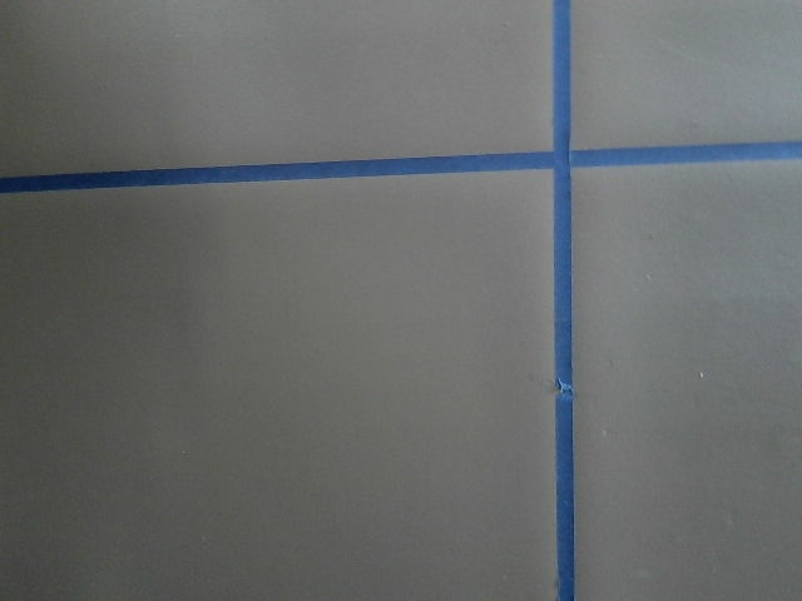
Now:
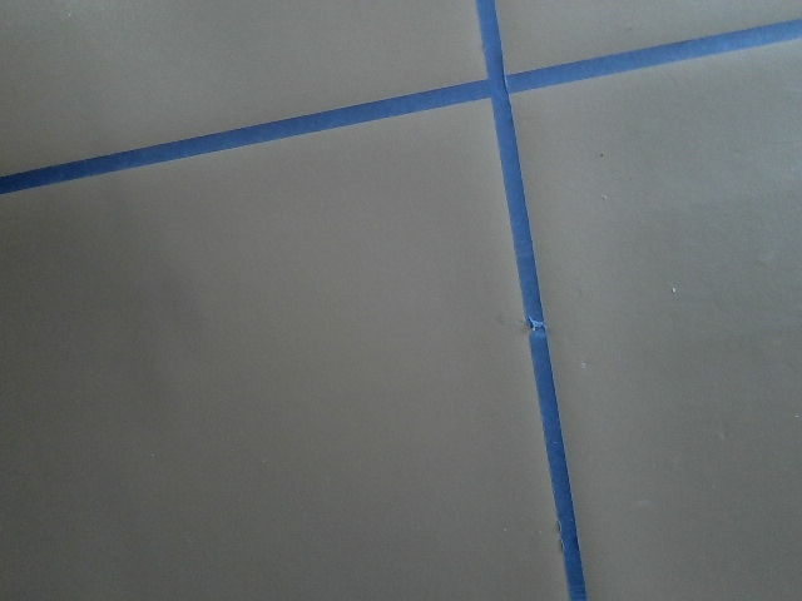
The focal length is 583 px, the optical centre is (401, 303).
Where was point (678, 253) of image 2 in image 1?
[711, 341]
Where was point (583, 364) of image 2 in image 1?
[604, 432]
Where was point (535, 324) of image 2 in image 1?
[563, 387]
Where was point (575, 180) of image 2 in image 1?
[622, 257]
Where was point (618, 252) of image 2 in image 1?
[653, 331]
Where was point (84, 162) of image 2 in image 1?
[167, 171]
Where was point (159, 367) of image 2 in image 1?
[204, 371]
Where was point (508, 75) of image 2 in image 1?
[572, 151]
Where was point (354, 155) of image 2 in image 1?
[416, 203]
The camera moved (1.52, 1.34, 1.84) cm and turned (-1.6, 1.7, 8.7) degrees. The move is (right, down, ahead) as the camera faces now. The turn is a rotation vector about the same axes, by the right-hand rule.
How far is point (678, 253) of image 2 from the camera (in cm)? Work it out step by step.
Match in image 1: (711, 341)
Lens distortion: small
Corrected for the turn = (711, 341) rotated by (1.6, -1.7, -8.7) degrees = (690, 279)
Shift in y = 279 - 253 = 26 px
Pixels from centre = 279 - 303 = -24 px
Depth = (focal length * move down - pixels from centre * move ahead) / shift = (583 * 1.34 - (-24) * 1.84) / 26 = (781.22 - (-44.16)) / 26 = 825.38 / 26 = 31.7 cm
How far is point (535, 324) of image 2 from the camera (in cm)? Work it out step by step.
Match in image 1: (563, 387)
Lens distortion: small
Corrected for the turn = (563, 387) rotated by (1.6, -1.7, -8.7) degrees = (554, 346)
Shift in y = 346 - 324 = 22 px
Pixels from centre = 346 - 303 = 43 px
Depth = (focal length * move down - pixels from centre * move ahead) / shift = (583 * 1.34 - 43 * 1.84) / 22 = (781.22 - 79.12) / 22 = 702.1 / 22 = 31.9 cm
